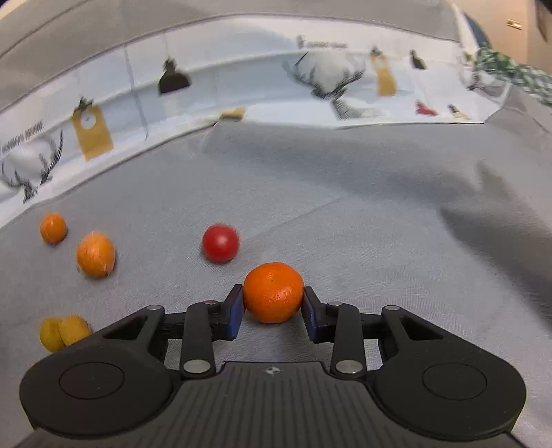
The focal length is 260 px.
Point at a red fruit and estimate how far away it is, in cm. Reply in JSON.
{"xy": [221, 240], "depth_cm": 19.6}
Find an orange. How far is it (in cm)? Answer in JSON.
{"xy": [273, 288], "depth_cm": 12.7}
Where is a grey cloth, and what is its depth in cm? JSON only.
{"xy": [382, 215], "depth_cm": 22.8}
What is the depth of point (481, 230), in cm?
18.2
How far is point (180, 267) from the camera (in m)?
0.196
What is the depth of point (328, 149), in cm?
26.6
